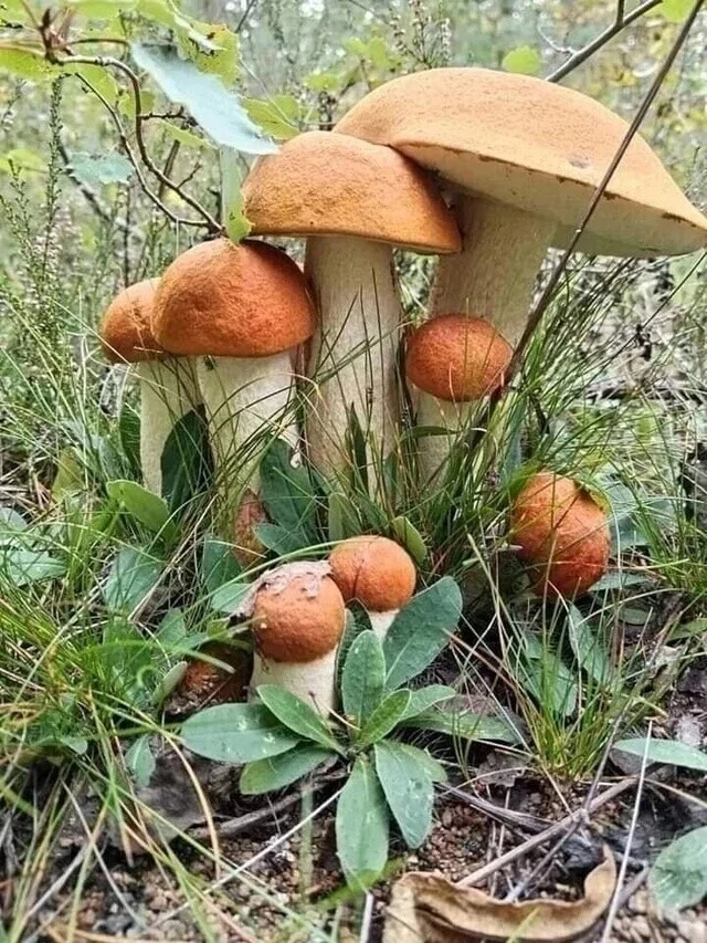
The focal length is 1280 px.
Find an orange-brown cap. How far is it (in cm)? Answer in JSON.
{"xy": [347, 195], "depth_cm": 53.2}
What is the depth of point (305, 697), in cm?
50.5
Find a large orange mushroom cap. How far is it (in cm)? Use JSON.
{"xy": [232, 302], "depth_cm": 54.1}
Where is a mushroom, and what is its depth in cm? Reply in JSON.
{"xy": [349, 271], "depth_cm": 58.9}
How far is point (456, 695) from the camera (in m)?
0.536
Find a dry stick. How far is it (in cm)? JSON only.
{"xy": [542, 836], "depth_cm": 47.9}
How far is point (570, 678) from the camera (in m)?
0.538
